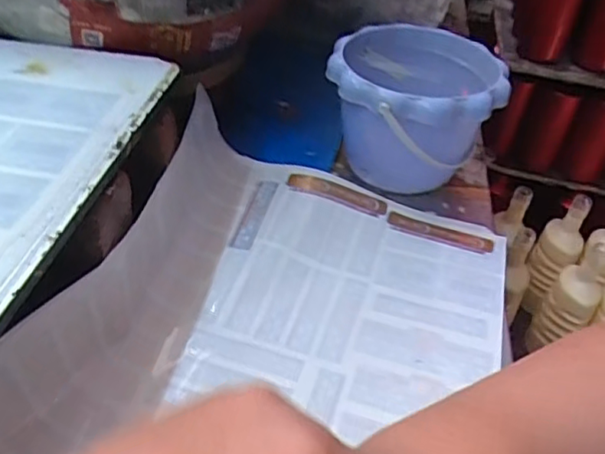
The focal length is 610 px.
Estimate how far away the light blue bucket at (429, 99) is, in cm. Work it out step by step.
Endpoints: (324, 73), (509, 73)
Actual span: about 17.4 cm
Apparent span = 509 - 324 = 185 px
Depth = focal length * actual span / apparent span = 610 * 17.4 / 185 = 57.4 cm
